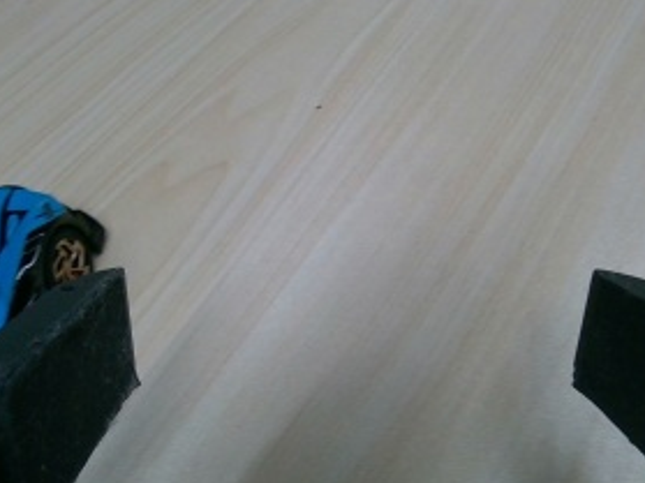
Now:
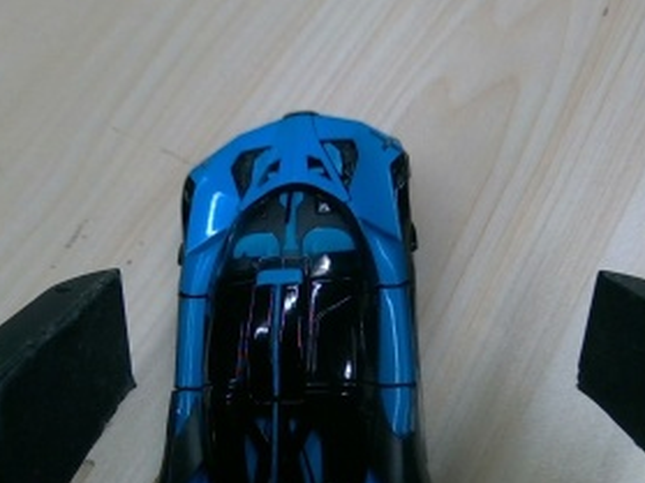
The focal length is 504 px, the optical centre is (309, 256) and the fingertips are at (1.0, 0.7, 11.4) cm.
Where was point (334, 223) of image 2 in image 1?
out of view
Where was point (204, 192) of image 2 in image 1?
out of view
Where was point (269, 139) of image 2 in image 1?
out of view
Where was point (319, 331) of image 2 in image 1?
out of view
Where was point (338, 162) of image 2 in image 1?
[10, 231]
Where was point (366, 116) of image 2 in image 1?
[91, 194]
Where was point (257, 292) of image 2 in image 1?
out of view
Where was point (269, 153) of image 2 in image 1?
out of view
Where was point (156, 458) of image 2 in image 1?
out of view
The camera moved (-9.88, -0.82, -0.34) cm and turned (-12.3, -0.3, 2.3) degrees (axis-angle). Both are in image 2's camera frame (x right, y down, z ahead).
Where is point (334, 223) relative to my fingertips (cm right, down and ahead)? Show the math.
In image 1: out of view, so can't triangulate
Depth ≈ 13.2 cm
Right of the camera = (x − centre x) × depth / focal length = (334 − 309) × 13.2 / 504 = 0.7 cm
Down from the camera = (y − centre y) × depth / focal length = (223 − 256) × 13.2 / 504 = -0.9 cm
Offset = (right, down, depth) − fingertips = (0.7, -0.9, 13.2) − (1.0, 0.7, 11.4) = (-0.3, -1.6, 1.8) cm
Would closing now pinch that exact spot? no
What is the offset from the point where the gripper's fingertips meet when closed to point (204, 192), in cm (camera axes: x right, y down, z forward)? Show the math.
In image 1: out of view, so can't triangulate
Depth ≈ 14.4 cm
Right of the camera = (x − centre x) × depth / focal length = (204 − 309) × 14.4 / 504 = -3.0 cm
Down from the camera = (y − centre y) × depth / focal length = (192 − 256) × 14.4 / 504 = -1.8 cm
Offset = (right, down, depth) − fingertips = (-3.0, -1.8, 14.4) − (1.0, 0.7, 11.4) = (-4.0, -2.5, 3.0) cm
Would closing now pinch that exact spot? no
